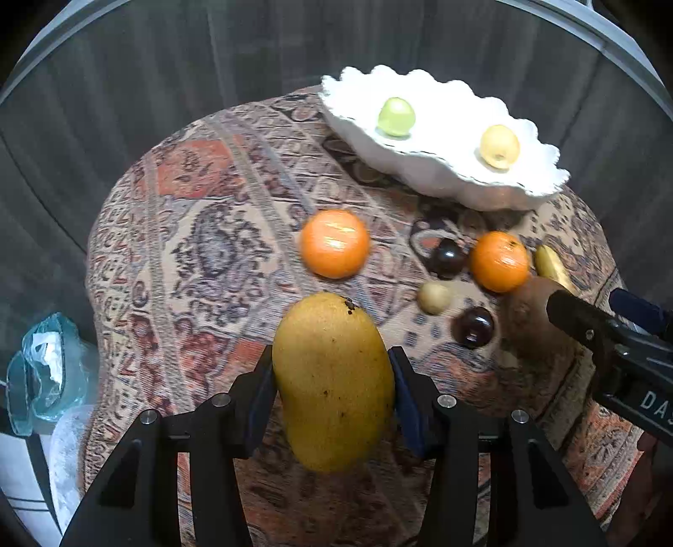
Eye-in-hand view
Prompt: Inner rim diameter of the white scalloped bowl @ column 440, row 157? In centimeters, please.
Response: 27.0 centimeters

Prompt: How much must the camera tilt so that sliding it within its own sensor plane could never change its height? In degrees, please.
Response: 32°

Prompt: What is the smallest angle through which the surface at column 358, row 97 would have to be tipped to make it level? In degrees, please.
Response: 46°

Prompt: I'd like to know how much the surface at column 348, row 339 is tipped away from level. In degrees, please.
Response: 10°

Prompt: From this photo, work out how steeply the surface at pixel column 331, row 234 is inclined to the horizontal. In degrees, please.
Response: 15°

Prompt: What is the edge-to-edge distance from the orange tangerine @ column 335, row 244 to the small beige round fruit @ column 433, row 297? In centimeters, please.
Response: 3.9 centimeters

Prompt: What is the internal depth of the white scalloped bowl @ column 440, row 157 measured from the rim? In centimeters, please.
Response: 5.9 centimeters

